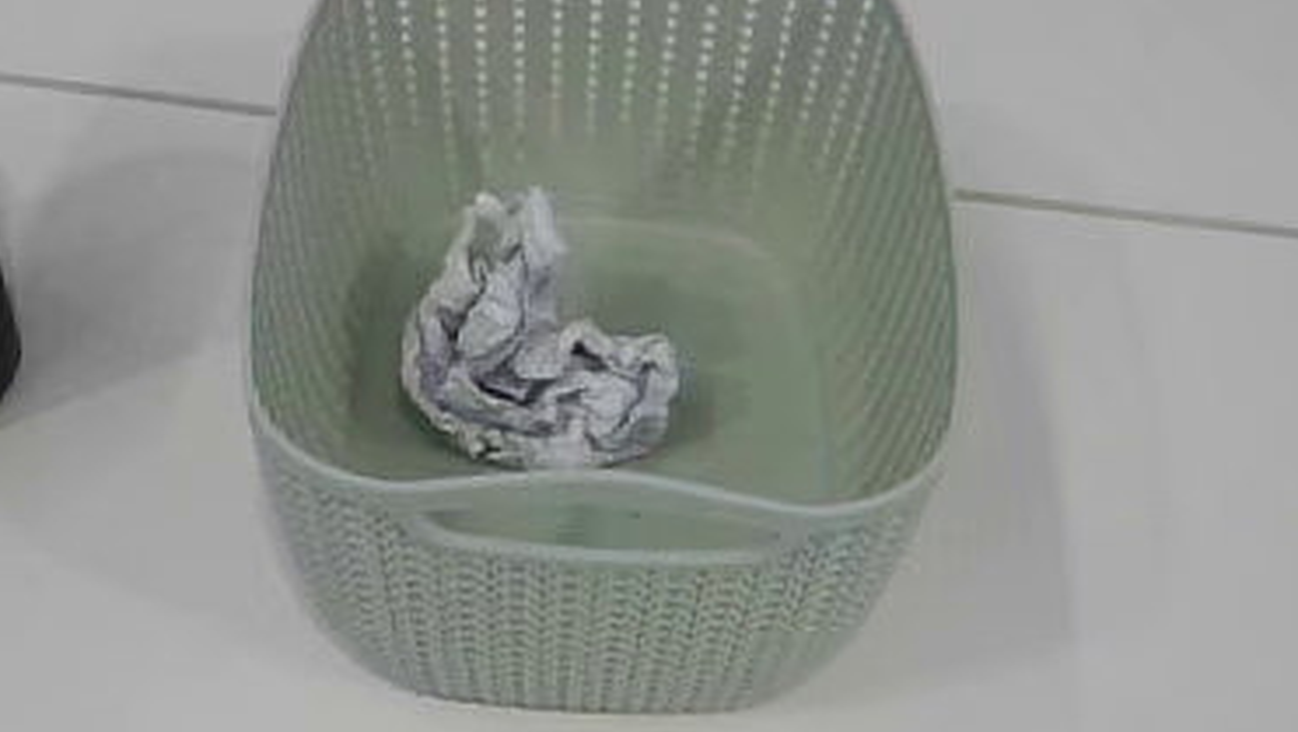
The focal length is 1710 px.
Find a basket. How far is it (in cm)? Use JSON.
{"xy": [729, 134], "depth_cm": 50.1}
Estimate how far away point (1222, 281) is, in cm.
52.3
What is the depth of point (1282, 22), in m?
0.616
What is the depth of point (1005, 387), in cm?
48.7
